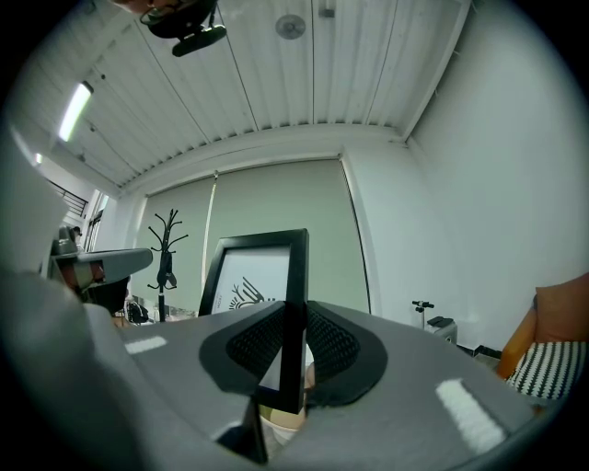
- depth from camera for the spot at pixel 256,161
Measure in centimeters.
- 168.0 cm from the camera.
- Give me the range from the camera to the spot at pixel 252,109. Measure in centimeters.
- About 119.9 cm.
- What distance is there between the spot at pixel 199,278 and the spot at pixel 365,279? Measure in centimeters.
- The distance is about 183.2 cm.
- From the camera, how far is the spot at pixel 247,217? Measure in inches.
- The camera is 60.6 in from the spot at pixel 247,217.
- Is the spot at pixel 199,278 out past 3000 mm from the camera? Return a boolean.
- false
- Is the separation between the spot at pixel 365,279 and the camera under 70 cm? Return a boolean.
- false
